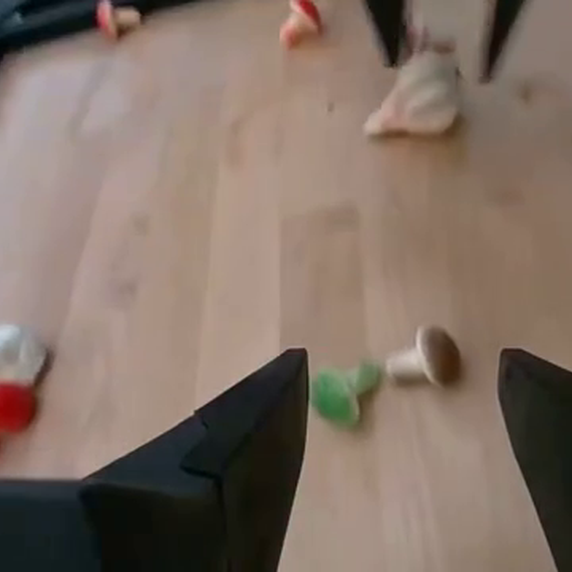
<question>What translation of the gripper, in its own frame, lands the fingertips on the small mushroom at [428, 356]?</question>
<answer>right by 2.0 cm, then down by 5.0 cm, then forward by 10.8 cm</answer>
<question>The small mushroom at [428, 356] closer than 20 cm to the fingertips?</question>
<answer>yes</answer>
